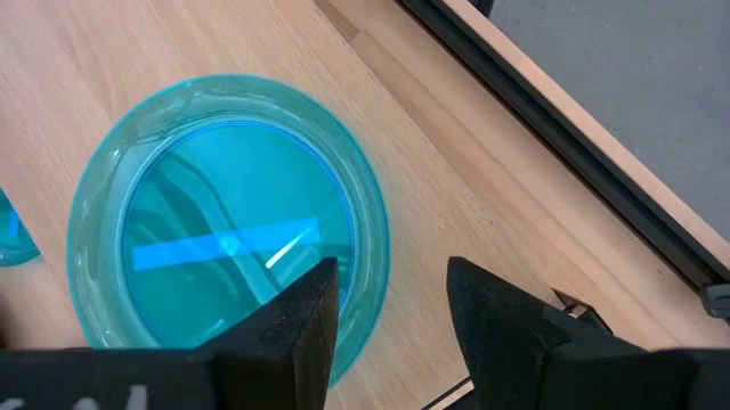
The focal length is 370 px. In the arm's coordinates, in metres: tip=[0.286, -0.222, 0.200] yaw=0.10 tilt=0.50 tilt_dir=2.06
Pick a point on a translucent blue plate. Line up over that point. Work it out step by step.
Translucent blue plate: at (229, 191)
Going straight down, the gripper lands at: (412, 263)
Offset right in the picture ≈ -0.087 m
Offset up in the picture ≈ 0.034 m
Picture right, in the arm's axes = (cos(yaw), sin(yaw)) = (cos(0.10), sin(0.10)) = (0.995, 0.100)
Picture up, in the arm's axes = (-sin(yaw), cos(yaw)) = (-0.100, 0.995)
Move = offset right · picture right + offset up · picture up = -0.087 · (0.995, 0.100) + 0.034 · (-0.100, 0.995) = (-0.090, 0.025) m
New position = tip + move = (0.286, -0.222) + (-0.090, 0.025) = (0.196, -0.197) m
Length of the move = √((-0.090)² + 0.025²) = 0.093 m
Lined up already (within 0.02 m)? 0.093 ≥ 0.02, so no
